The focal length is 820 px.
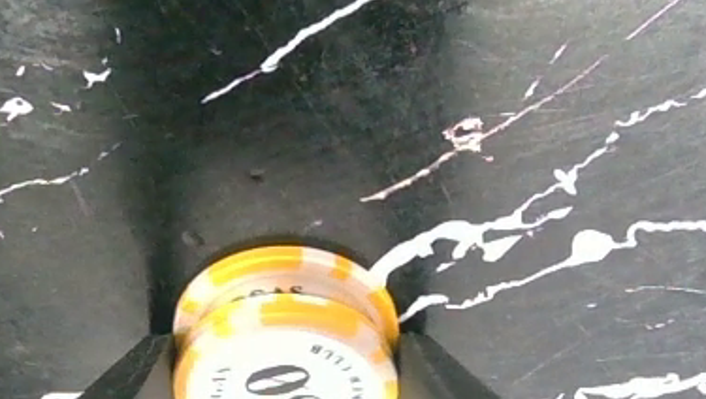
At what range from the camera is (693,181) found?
132 millimetres

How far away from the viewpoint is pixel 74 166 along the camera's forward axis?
0.404 ft

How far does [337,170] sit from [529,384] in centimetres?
6.4

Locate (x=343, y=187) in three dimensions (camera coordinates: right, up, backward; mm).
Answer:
(-2, 2, -129)

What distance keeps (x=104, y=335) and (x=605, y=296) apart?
0.09m

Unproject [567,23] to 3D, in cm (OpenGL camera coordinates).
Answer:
(2.9, 2.4, -11.4)

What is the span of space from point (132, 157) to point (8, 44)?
0.078 ft

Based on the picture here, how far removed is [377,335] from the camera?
132 millimetres

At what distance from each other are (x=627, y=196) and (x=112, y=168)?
8.1 centimetres

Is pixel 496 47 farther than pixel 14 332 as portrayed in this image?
No

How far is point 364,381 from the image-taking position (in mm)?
132

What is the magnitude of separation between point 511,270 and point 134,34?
7.3cm

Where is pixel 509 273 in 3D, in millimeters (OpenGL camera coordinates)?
(26, -13, -142)

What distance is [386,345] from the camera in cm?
13.6

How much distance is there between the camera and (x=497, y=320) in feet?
0.49

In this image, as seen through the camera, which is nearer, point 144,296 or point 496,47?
point 496,47

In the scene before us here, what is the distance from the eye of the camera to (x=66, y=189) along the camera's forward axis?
0.13 metres

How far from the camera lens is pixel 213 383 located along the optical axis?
130mm

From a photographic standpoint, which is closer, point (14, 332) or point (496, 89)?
point (496, 89)

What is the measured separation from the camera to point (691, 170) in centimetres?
13.1
